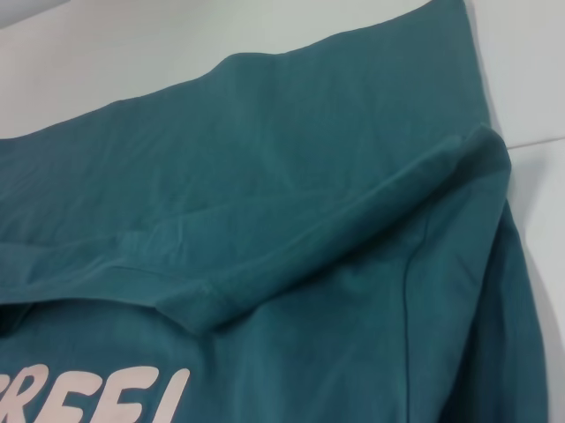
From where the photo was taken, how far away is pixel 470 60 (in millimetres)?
390

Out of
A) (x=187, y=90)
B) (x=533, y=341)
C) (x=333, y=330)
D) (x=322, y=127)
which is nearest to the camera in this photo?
(x=533, y=341)

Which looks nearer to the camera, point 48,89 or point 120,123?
point 120,123

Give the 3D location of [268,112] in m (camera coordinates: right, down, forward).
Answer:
(-0.016, -0.085, 0.448)

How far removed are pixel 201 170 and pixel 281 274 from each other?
0.496ft

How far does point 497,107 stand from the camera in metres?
0.345

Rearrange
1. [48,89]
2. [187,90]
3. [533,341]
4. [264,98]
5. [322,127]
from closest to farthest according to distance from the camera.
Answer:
[533,341], [322,127], [264,98], [187,90], [48,89]

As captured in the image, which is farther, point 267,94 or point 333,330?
point 267,94

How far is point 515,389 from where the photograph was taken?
8.76 inches

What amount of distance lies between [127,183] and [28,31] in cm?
64.0

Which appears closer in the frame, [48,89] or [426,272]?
[426,272]

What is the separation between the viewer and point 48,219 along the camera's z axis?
0.470 metres

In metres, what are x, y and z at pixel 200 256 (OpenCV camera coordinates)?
(-0.058, 0.029, 0.357)

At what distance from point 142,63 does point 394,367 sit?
0.509 metres

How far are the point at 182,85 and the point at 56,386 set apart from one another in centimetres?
32.6

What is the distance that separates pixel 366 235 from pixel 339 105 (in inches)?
5.67

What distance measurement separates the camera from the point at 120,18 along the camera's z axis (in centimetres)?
78.4

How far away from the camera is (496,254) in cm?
26.8

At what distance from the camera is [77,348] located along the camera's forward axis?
0.343 metres

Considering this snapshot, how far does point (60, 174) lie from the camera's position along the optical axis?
1.705ft

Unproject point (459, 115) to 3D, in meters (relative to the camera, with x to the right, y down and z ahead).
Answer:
(0.113, -0.065, 0.354)

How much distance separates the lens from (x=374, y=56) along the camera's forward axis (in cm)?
44.2

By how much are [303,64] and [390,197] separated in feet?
0.717
